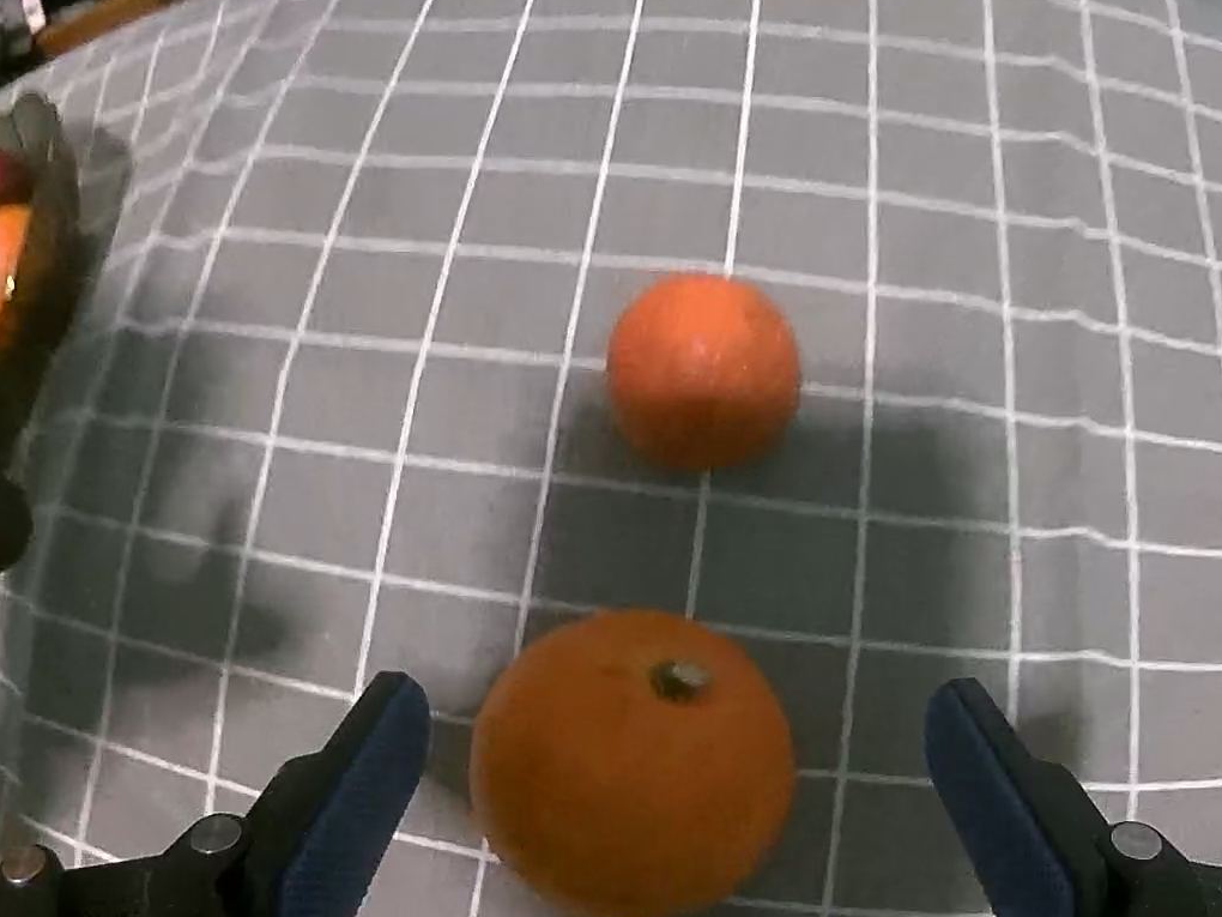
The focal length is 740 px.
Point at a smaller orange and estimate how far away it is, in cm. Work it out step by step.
Location: (705, 373)
Endpoints: (703, 273), (703, 471)
Size in pixels = 471 - 273 = 198 px
Real size ≈ 4.4 cm
Depth = focal length * real size / size in pixels = 740 * 4.4 / 198 = 16.4 cm
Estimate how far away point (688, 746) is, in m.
0.118
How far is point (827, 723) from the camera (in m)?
0.167
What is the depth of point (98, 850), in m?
0.143
